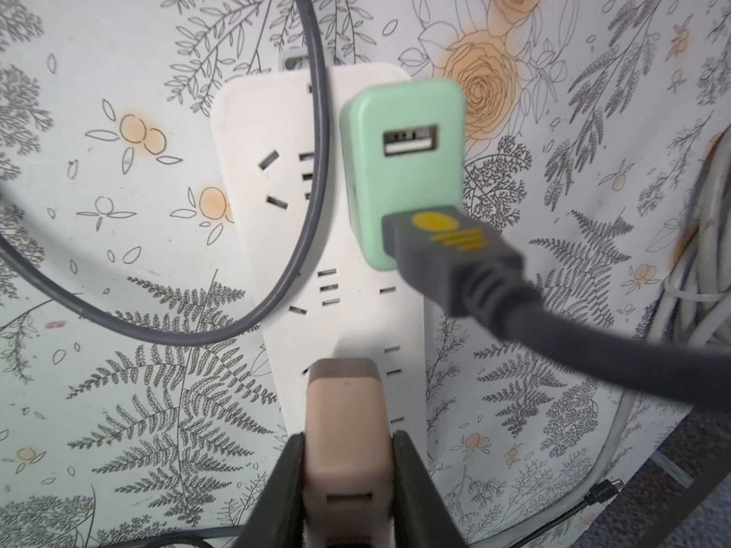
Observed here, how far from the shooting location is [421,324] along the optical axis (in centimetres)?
14.8

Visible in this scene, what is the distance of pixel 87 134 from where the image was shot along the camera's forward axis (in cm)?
11.2

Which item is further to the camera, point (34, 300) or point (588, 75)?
point (588, 75)

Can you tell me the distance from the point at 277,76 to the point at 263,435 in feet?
0.58

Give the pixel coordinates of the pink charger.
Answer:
(341, 394)

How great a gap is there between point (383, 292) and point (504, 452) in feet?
0.63

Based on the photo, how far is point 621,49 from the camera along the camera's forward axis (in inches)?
6.35

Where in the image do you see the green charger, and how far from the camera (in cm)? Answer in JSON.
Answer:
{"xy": [405, 176], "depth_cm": 7.3}

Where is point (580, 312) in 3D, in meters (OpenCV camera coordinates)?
(0.143, 0.024, 0.216)

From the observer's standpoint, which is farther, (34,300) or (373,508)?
(34,300)

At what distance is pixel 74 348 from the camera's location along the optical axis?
136 mm

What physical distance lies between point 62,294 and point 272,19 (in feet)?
0.43

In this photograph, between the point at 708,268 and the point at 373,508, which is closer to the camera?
the point at 373,508

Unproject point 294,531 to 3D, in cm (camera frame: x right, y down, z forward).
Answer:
(-1.4, 4.8, 6.0)

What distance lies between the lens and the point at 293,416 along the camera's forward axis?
145 mm

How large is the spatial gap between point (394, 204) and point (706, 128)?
0.758ft

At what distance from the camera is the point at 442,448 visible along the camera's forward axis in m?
0.23

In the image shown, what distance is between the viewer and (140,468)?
16.6cm

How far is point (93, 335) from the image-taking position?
13.7 centimetres
